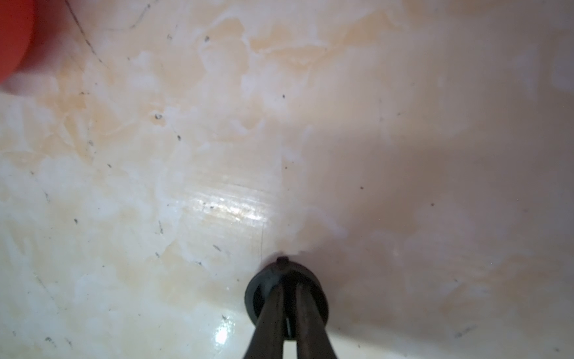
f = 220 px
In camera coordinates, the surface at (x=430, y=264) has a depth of 9 cm.
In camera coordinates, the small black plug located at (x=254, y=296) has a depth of 10 cm.
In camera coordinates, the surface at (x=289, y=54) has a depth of 8 cm.
